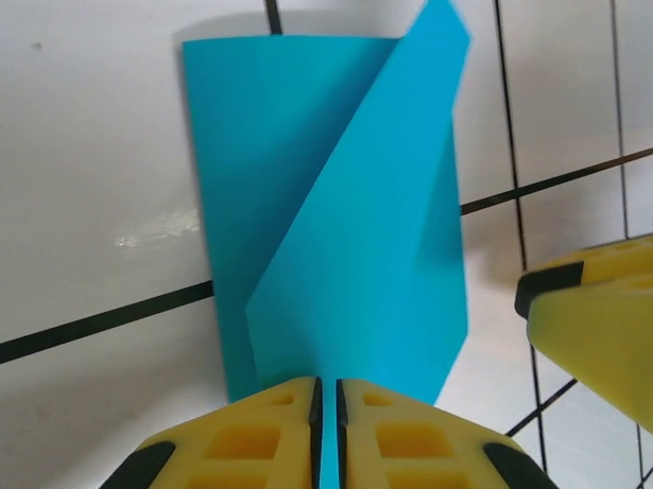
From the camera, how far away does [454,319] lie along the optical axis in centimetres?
15.4

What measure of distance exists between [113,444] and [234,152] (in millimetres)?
73

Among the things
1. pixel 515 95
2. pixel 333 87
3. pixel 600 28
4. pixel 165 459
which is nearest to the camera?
pixel 165 459

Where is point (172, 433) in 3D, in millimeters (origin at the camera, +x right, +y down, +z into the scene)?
(-25, 31, 68)

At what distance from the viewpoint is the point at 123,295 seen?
9.3cm

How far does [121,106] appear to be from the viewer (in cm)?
9.1

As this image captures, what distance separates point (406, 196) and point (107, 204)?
71 mm

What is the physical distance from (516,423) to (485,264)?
0.246 feet

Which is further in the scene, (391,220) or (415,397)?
(415,397)

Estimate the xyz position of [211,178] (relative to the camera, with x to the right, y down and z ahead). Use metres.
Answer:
(-0.028, -0.016, 0.102)

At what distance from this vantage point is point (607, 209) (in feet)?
0.722

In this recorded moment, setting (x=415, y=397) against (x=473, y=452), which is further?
(x=415, y=397)

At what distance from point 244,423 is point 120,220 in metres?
0.052

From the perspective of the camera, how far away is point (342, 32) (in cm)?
12.2

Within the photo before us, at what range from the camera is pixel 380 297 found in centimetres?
10.8

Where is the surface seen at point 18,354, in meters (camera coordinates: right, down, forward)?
(-0.062, 0.022, 0.083)

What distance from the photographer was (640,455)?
0.259 metres

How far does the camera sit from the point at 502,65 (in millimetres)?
165

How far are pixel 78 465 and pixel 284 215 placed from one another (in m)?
0.073

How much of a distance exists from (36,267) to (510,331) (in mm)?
167

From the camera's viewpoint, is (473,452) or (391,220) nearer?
(473,452)

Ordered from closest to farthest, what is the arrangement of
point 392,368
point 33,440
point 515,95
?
1. point 33,440
2. point 392,368
3. point 515,95

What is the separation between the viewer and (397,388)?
13.6 cm
